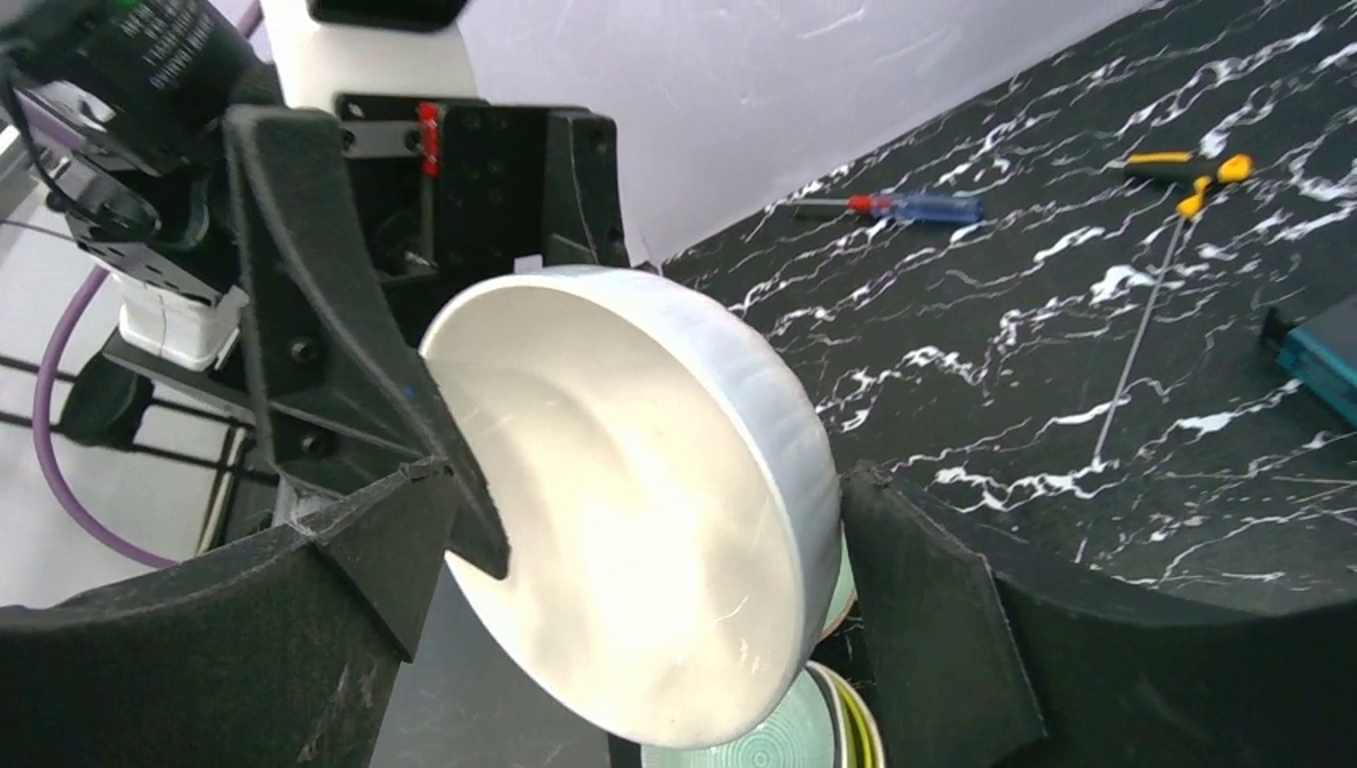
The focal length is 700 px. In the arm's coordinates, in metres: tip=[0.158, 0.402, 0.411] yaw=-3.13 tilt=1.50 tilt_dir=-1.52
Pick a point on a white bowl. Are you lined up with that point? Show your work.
White bowl: pixel (634, 412)
Where the gripper would land if lowered straight down: (721, 538)
Gap right in the picture: about -0.013 m
Gap up in the picture: about 0.029 m
Picture right, in the arm's axes = (cos(yaw), sin(yaw)) = (cos(-3.13), sin(-3.13)) = (-1.000, -0.012)
Picture up, in the arm's axes = (-sin(yaw), cos(yaw)) = (0.012, -1.000)
Move = gap right * picture right + gap up * picture up = -0.013 * (-1.000, -0.012) + 0.029 * (0.012, -1.000) = (0.013, -0.029) m
Target = tip + move = (0.158, 0.402) + (0.013, -0.029) = (0.171, 0.373) m
Length of the move = sqrt(0.013^2 + (-0.029)^2) = 0.032 m
Lined up (within 0.02 m)? 0.032 >= 0.02, so no
